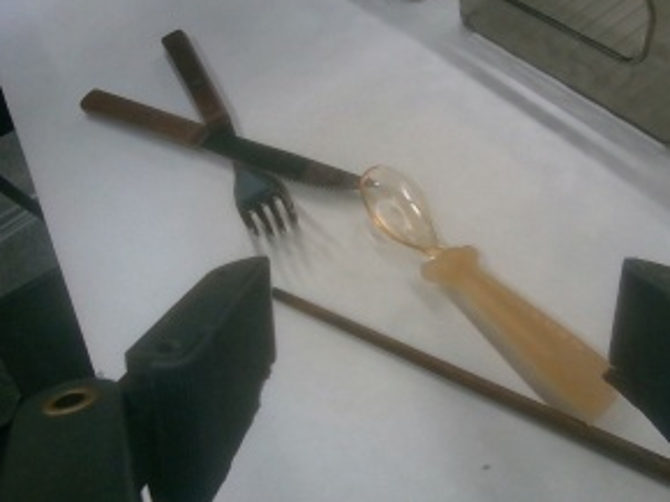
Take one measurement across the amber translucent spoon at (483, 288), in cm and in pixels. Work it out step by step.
Actual size ≈ 14.2 cm
Edges: (366, 171), (605, 410)
Apparent size = √((605 - 366)² + (410 - 171)²) = 338 px
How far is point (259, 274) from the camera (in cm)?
9.1
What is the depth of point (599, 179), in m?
0.212
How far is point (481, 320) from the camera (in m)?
0.189
